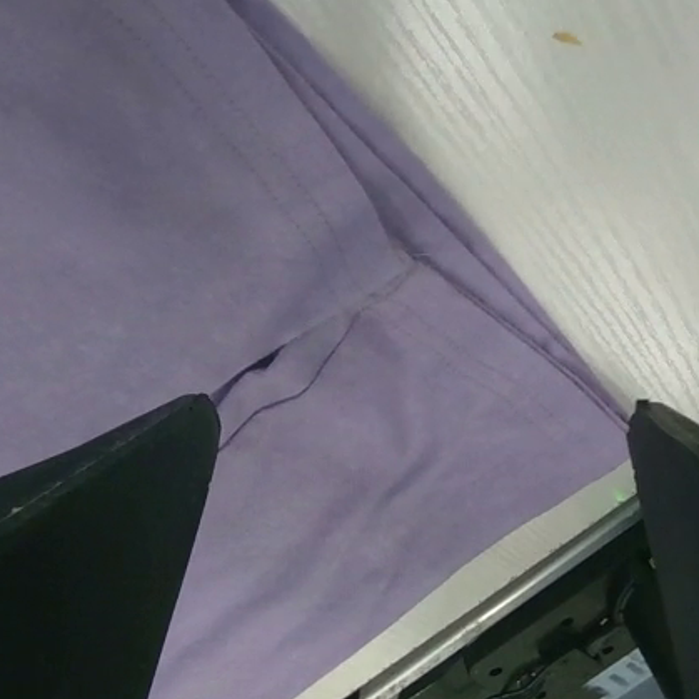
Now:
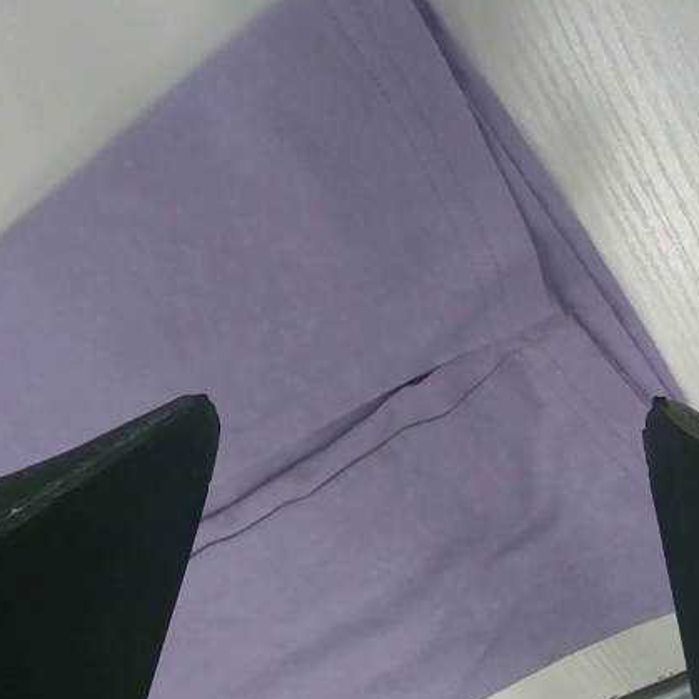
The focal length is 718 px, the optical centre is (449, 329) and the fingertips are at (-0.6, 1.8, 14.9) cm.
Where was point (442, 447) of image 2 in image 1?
[305, 422]
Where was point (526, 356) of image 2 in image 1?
[378, 310]
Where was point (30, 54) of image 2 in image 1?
out of view
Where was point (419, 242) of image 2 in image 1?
[228, 213]
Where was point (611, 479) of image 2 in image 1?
[484, 405]
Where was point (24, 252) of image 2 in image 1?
out of view
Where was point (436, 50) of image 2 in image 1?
out of view
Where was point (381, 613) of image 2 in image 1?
[273, 585]
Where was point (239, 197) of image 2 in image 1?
out of view
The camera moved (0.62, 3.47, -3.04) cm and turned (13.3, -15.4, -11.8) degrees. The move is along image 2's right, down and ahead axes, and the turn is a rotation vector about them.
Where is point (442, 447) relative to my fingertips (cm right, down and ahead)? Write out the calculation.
In image 1: (305, 422)
Lens distortion: small
Without the rotation = (305, 422) rotated by (-13.3, 15.4, 11.8) degrees = (463, 583)
Shift in y = 583 − 447 = 136 px
Pixels from centre = 583 − 329 = 254 px
Depth = (focal length × move down − pixels from centre × move ahead) ÷ shift = (718 × 3.47 − 254 × (-3.04)) ÷ 136 = (2491.46 − (-772.16)) ÷ 136 = 3263.62 ÷ 136 = 24.0 cm
Right of the camera = (x − centre x) × depth ÷ focal length = (442 − 449) × 24.0 ÷ 718 = -0.2 cm
Down from the camera = (y − centre y) × depth ÷ focal length = (447 − 329) × 24.0 ÷ 718 = 3.9 cm
From the fingertips = (right, down, depth) − fingertips = (-0.2, 3.9, 24.0) − (-0.6, 1.8, 14.9) = (0.4, 2.1, 9.1) cm
Between the fingers? no
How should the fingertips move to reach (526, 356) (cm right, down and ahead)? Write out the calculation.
In image 1: (378, 310)
Lens distortion: small
Without the rotation = (378, 310) rotated by (-13.3, 15.4, 11.8) degrees = (560, 485)
Shift in y = 485 − 356 = 129 px
Pixels from centre = 485 − 329 = 156 px
Depth = (focal length × move down − pixels from centre × move ahead) ÷ shift = (718 × 3.47 − 156 × (-3.04)) ÷ 129 = (2491.46 − (-474.24)) ÷ 129 = 2965.7 ÷ 129 = 23.0 cm
Right of the camera = (x − centre x) × depth ÷ focal length = (526 − 449) × 23.0 ÷ 718 = 2.5 cm
Down from the camera = (y − centre y) × depth ÷ focal length = (356 − 329) × 23.0 ÷ 718 = 0.9 cm
From the fingertips = (right, down, depth) − fingertips = (2.5, 0.9, 23.0) − (-0.6, 1.8, 14.9) = (3.1, -0.9, 8.1) cm
Between the fingers? no
